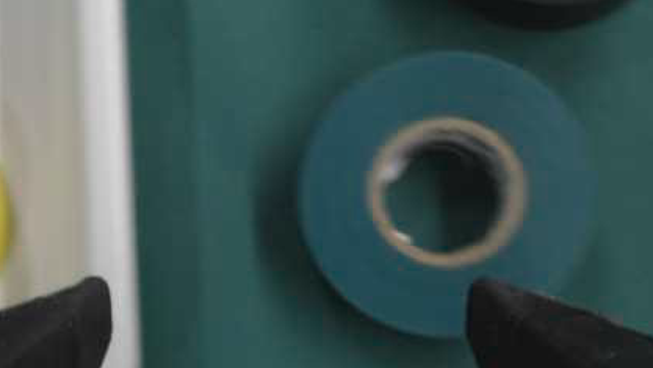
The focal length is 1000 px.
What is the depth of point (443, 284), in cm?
24.0
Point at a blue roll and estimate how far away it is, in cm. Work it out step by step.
Pixel: (476, 105)
Edges: (314, 255), (578, 125)
Size in pixels = √((578 − 314)² + (255 − 125)²) = 294 px
Physical size ≈ 7.2 cm
Depth = focal length × physical size ÷ size in pixels = 1000 × 7.2 ÷ 294 = 24.5 cm
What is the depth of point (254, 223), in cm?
26.0
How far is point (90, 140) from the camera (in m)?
0.224
